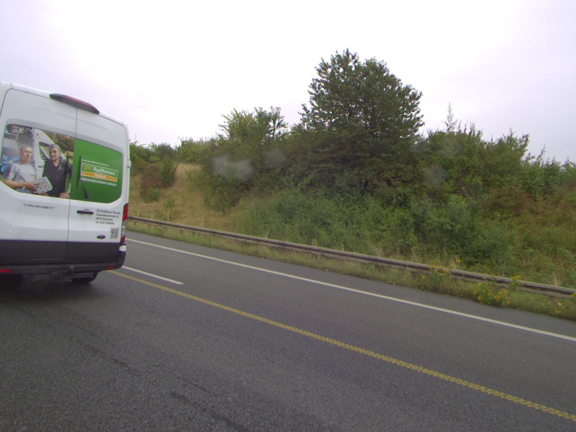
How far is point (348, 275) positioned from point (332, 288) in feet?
11.1

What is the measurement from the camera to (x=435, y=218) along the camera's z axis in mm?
15212

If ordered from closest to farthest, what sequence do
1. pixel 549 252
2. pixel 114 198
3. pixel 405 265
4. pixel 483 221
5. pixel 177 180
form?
1. pixel 114 198
2. pixel 405 265
3. pixel 549 252
4. pixel 483 221
5. pixel 177 180

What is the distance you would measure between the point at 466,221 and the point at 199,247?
11.5 m

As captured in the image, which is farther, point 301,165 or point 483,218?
point 301,165

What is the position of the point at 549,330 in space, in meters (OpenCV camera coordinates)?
(5.56, 2.34, 7.32)

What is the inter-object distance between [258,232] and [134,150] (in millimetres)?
11947

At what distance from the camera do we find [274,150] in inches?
977

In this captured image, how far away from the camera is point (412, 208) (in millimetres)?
18502

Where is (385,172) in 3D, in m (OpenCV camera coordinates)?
(6.41, -2.74, 23.13)

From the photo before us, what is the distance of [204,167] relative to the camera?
27.6 m

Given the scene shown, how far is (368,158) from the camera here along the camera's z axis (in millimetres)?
21007

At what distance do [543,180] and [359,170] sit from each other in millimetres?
9426

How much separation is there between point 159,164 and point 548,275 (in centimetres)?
2932

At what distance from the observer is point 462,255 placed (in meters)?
14.5

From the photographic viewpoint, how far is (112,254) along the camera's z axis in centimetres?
532

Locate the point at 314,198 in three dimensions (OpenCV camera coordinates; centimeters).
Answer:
(159, -97, 2120)

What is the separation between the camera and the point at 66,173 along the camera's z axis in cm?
474

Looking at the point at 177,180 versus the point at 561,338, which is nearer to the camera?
the point at 561,338

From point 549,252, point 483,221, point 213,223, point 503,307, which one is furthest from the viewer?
point 213,223

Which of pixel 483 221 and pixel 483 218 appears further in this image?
pixel 483 221

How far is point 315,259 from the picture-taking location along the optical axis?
1399 centimetres

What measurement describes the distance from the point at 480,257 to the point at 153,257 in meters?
12.4
